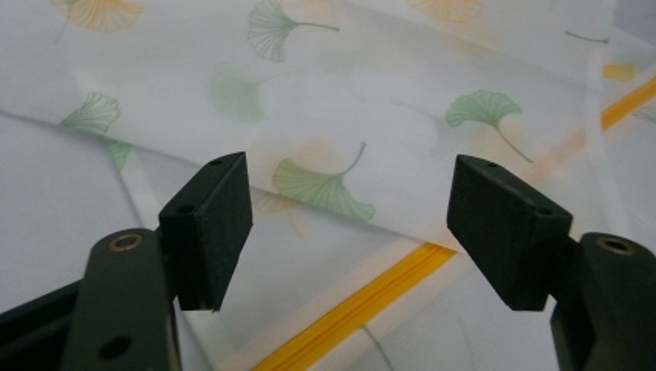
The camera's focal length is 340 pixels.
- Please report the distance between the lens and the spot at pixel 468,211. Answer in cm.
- 10.5 cm
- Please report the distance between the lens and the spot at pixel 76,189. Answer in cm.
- 17.2 cm
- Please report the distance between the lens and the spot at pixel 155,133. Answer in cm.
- 19.8 cm
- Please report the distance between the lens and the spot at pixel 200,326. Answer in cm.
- 13.6 cm
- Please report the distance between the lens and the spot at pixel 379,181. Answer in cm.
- 18.8 cm
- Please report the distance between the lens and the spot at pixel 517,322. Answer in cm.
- 14.6 cm
